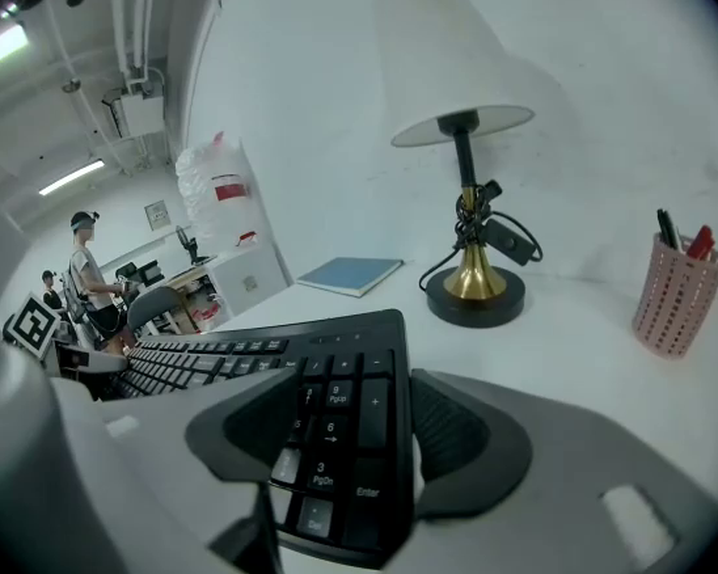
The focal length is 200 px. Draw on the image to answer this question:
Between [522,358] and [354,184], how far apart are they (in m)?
0.424

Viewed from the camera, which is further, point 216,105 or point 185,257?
point 185,257

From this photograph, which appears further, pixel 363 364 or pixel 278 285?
pixel 278 285

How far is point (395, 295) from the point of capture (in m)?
0.322

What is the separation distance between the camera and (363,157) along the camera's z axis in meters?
0.358

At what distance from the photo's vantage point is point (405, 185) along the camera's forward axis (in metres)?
0.336

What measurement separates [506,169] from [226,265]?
88.5 centimetres

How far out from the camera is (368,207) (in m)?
0.415

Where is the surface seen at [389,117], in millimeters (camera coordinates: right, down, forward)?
(58, -302, 280)

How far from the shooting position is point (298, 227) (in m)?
0.643

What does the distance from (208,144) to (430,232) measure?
93.1cm

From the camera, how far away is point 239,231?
755 millimetres

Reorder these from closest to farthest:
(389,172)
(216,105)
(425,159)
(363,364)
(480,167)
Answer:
1. (363,364)
2. (480,167)
3. (425,159)
4. (389,172)
5. (216,105)

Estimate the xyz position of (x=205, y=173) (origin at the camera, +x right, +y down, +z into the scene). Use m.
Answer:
(-0.621, -0.446, 0.593)

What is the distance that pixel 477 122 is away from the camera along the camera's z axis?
0.143 metres

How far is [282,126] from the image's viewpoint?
0.456 metres

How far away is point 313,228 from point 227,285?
0.445m

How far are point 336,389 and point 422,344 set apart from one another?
5.42 inches

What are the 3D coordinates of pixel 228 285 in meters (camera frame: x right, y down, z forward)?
(-0.526, 0.000, 0.712)

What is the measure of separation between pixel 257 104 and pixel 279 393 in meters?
0.842

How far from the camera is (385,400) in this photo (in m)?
0.103

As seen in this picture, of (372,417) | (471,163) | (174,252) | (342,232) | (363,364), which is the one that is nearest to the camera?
(372,417)

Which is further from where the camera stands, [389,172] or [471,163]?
[389,172]
